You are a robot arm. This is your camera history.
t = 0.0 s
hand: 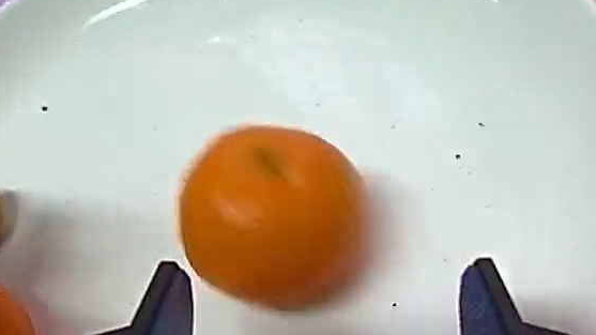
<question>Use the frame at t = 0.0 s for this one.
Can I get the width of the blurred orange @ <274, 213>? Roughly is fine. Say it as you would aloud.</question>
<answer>two inches</answer>
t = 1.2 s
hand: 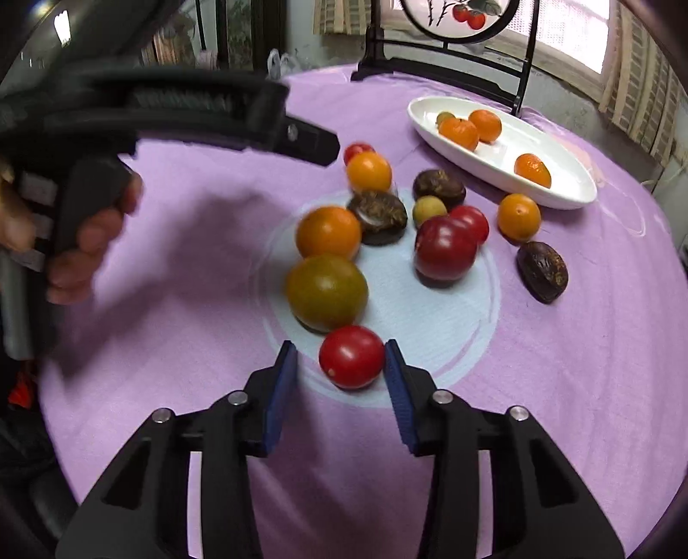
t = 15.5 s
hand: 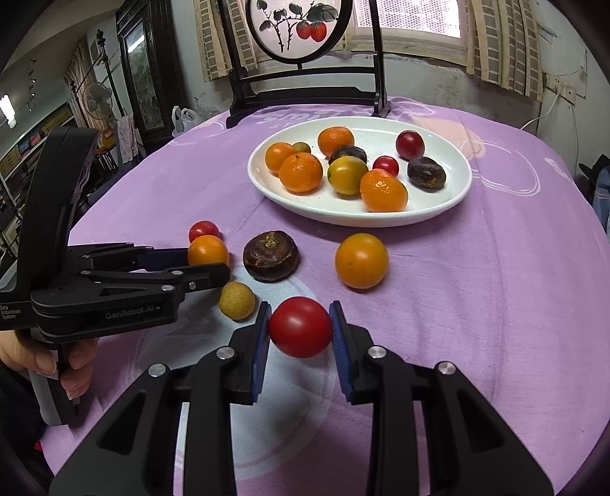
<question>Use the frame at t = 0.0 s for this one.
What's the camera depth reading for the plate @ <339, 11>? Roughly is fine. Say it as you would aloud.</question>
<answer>nine inches</answer>
